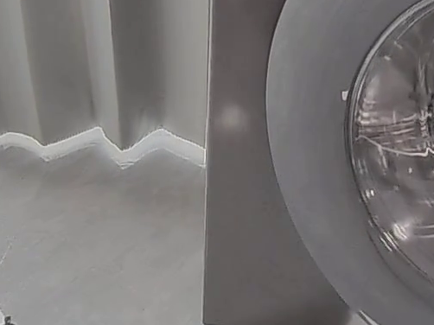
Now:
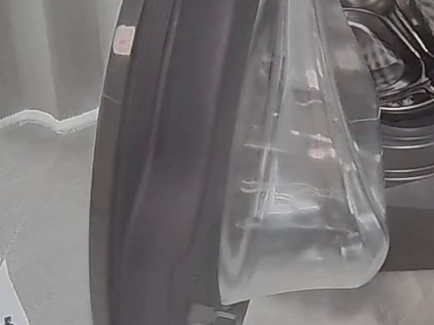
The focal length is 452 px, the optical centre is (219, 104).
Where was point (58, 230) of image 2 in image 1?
[39, 278]
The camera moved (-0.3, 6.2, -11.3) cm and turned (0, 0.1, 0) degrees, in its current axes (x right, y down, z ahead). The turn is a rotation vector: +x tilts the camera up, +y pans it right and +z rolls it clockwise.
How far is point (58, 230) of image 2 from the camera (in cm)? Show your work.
Same point in image 1: (39, 278)
Lens distortion: too large to triangulate
Estimated depth ≈ 88.8 cm
